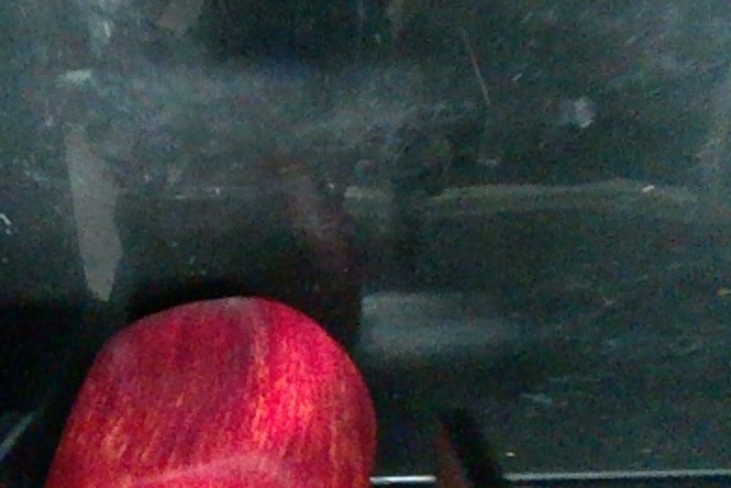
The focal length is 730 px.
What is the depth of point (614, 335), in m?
0.178
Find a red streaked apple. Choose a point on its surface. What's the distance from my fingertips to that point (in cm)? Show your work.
Where the fingertips would meet: at (240, 431), depth: about 16.4 cm
Red streaked apple: at (206, 429), depth: about 12.5 cm
Ahead = object depth - fingertip depth = 12.5 - 16.4 = -3.9 cm
Right of the fingertips: about -0.3 cm
Down from the fingertips: about -1.5 cm
Distance = sqrt(ahead^2 + right^2 + down^2) = sqrt((-3.9)^2 + (-0.3)^2 + (-1.5)^2) = 4.2 cm
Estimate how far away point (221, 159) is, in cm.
16.2
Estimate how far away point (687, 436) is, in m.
0.192
